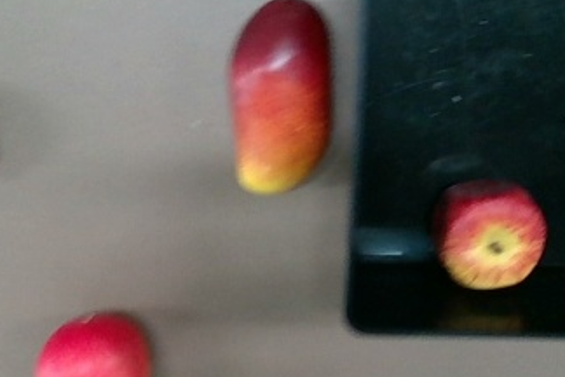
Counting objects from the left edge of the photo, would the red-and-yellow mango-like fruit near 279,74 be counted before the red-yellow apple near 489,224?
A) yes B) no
A)
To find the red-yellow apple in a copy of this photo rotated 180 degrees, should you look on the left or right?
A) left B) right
A)
